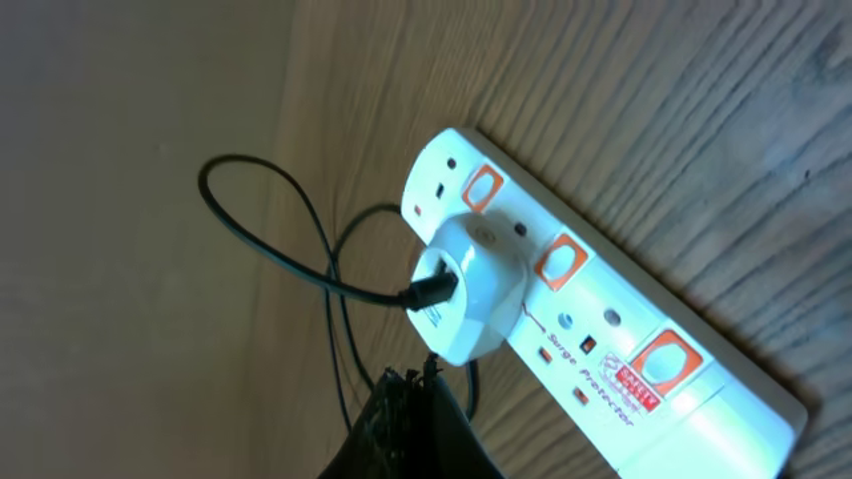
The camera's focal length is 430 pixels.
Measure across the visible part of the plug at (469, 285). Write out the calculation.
True size ≈ 6.9 cm
Edges: (430, 347), (506, 230)
Size in the image = √((506 − 430)² + (347 − 230)²) = 140 px
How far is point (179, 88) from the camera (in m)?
0.399
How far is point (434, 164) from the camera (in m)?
0.243
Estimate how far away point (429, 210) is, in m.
0.253
